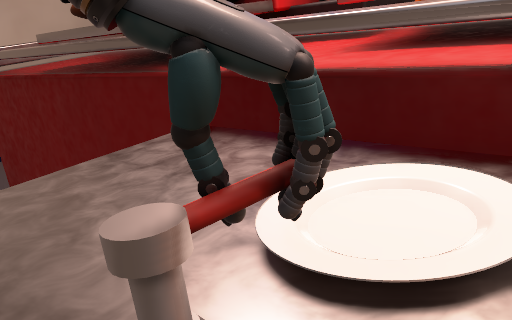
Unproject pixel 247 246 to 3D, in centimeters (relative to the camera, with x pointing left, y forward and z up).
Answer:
(0.8, 46.9, -8.4)

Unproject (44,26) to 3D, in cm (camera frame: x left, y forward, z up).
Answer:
(141.2, 321.5, 89.1)

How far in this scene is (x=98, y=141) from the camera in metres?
1.512

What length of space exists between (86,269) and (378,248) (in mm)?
278

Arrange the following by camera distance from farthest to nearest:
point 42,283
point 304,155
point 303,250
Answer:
point 42,283
point 303,250
point 304,155

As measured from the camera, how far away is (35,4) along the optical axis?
3158 mm

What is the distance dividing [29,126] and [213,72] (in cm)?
184.4

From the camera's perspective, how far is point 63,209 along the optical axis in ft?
2.096

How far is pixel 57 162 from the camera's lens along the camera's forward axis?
5.892 ft

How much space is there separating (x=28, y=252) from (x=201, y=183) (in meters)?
0.338

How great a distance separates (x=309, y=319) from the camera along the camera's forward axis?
0.348 m

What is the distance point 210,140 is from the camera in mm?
276

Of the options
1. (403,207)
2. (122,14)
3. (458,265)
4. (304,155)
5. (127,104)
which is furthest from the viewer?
(127,104)

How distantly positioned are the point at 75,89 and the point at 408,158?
46.39 inches

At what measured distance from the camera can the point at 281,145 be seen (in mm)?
325

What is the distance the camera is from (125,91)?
51.51 inches

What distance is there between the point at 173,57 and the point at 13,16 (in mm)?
3307

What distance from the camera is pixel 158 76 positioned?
1.184 metres

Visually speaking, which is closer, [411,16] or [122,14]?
[122,14]

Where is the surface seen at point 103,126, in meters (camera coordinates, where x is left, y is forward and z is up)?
(0.462, 1.458, 0.101)

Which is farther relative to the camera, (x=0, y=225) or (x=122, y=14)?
(x=0, y=225)

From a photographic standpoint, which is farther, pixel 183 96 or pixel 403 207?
pixel 403 207

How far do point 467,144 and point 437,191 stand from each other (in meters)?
0.227
